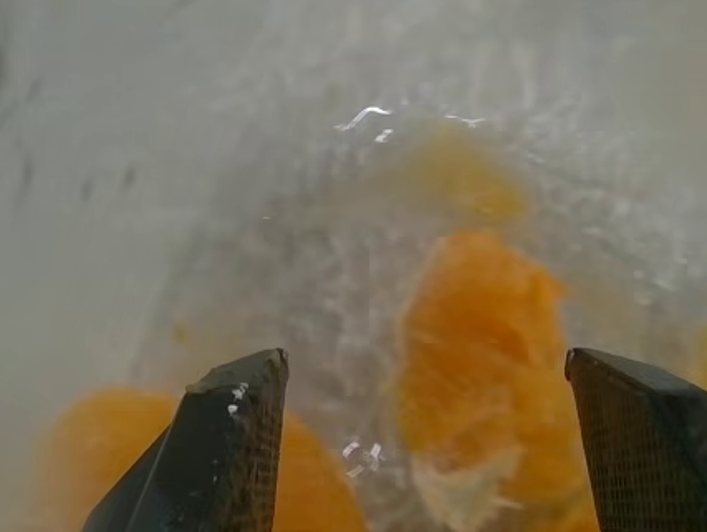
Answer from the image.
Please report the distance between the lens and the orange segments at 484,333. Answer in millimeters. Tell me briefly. Its depth is about 122 mm.
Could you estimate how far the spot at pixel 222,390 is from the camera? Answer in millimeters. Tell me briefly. The spot at pixel 222,390 sits about 78 mm away.
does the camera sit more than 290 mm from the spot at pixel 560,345 nope
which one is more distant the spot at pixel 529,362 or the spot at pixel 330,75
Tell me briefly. Probably the spot at pixel 330,75.
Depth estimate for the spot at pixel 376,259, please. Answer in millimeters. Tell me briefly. Roughly 140 mm.
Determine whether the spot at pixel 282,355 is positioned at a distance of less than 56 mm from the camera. nope
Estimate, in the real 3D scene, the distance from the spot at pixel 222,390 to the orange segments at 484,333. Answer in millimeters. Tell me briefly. Roughly 60 mm in a straight line.
